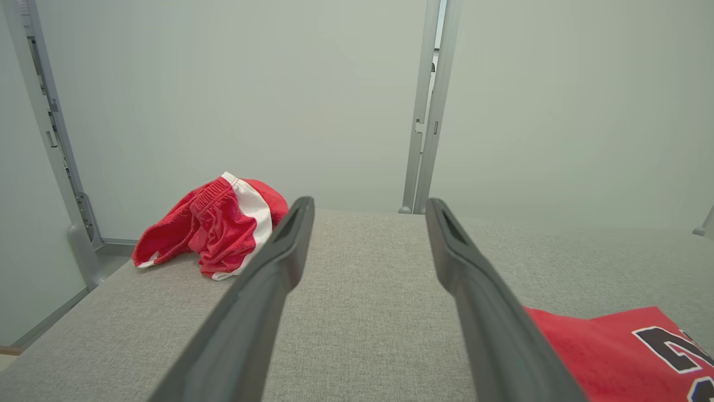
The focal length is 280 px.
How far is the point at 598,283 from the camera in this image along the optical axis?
356 mm

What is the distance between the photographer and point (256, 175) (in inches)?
32.30

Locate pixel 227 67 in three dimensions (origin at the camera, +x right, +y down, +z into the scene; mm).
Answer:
(-332, -346, 706)

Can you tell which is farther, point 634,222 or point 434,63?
point 634,222

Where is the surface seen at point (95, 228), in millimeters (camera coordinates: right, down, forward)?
(-846, 88, 889)

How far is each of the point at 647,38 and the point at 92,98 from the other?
1473mm

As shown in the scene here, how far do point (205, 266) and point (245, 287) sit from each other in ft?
1.03

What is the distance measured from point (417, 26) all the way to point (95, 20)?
2.650ft

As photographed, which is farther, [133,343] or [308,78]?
[308,78]

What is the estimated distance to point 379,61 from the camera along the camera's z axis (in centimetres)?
69.9

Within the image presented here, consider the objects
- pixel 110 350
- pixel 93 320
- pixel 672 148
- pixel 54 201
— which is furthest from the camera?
pixel 672 148

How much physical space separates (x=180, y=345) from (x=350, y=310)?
0.532 ft

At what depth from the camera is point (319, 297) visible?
1.033ft

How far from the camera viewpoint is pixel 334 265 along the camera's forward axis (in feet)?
1.20

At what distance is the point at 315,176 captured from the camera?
824 millimetres

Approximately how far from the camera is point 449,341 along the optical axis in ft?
0.89

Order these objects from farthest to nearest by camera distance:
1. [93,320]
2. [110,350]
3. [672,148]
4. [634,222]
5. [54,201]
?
[634,222], [672,148], [54,201], [93,320], [110,350]

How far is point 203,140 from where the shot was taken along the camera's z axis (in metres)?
0.79

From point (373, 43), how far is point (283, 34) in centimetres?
22.4

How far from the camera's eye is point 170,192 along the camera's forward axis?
84.9 centimetres

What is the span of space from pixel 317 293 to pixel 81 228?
713 mm

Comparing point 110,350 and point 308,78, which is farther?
point 308,78

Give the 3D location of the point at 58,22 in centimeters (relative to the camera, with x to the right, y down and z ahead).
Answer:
(-76.4, -45.5, 65.6)
